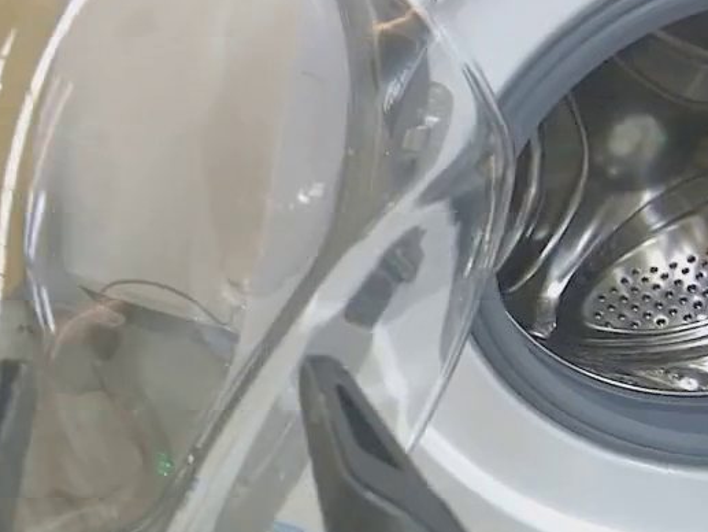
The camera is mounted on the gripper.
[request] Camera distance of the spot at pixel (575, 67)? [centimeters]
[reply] 47.7 cm.
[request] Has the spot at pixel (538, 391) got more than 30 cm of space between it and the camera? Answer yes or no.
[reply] yes
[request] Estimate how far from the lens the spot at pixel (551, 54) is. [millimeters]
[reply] Approximately 478 mm.
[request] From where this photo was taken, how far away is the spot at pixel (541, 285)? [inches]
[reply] 35.7 in from the camera.
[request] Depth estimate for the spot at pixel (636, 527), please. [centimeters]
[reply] Approximately 56.5 cm.
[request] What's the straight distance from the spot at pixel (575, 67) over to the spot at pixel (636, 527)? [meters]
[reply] Straight line: 0.346 m.
